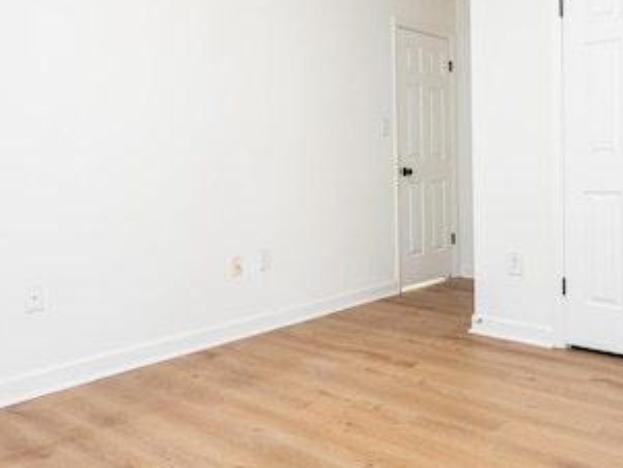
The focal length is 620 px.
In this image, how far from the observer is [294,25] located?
406 cm

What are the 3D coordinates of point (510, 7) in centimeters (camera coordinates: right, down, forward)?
(115, -130, 338)

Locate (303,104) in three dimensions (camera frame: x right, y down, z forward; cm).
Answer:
(-4, -88, 415)

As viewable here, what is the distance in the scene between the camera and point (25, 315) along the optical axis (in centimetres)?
299

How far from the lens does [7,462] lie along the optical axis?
238cm

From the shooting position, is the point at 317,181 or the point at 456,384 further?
the point at 317,181

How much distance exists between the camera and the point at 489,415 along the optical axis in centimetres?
256

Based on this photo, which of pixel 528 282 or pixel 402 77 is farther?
pixel 402 77

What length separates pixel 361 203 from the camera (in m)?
4.58

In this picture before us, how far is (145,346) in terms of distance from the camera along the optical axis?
341 cm

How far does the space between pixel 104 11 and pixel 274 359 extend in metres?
1.99

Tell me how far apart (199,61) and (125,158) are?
73 cm

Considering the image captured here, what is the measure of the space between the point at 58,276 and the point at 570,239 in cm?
262

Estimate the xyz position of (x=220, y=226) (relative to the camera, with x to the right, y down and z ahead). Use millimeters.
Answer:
(-518, -54, 3727)

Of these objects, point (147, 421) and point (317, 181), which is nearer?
point (147, 421)

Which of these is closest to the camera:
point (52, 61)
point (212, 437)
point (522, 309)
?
point (212, 437)

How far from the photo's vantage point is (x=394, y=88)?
15.7ft

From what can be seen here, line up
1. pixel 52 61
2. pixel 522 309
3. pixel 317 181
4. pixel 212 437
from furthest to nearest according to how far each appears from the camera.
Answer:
pixel 317 181 > pixel 522 309 > pixel 52 61 > pixel 212 437

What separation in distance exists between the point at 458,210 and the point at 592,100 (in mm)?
2414

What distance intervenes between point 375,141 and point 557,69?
5.52 ft

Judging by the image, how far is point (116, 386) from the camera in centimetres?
312

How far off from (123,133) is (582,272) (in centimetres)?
254

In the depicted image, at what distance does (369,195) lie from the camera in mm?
4641
